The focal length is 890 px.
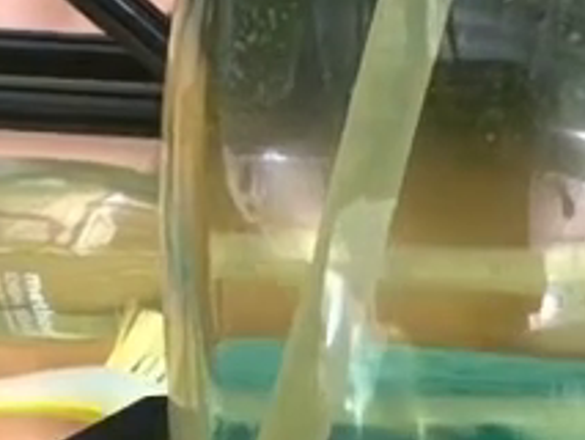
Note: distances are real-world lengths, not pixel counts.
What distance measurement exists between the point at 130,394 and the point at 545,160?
0.274 meters

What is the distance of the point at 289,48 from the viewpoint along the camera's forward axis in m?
0.072

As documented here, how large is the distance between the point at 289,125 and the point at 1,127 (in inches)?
17.94

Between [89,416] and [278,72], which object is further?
[89,416]

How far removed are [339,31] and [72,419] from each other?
297mm

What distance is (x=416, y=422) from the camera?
0.231 ft

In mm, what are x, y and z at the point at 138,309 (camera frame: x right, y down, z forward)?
(-61, 36, 362)

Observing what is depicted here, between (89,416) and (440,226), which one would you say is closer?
(440,226)

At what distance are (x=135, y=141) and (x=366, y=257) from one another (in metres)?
0.426

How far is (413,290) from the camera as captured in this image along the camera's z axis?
0.231 feet

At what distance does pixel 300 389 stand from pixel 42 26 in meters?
0.551

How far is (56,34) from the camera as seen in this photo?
0.529 m

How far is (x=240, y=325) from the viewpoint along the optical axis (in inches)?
2.88

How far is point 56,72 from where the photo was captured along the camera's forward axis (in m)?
0.522

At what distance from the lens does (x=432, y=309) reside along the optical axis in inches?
2.76

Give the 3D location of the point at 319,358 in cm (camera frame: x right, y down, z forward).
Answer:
(0.2, 1.1, 7.1)

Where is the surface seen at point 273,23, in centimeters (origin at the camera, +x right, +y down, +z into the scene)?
(-0.1, -1.6, 7.3)

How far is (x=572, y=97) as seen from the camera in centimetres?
6.9

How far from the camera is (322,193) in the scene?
72mm
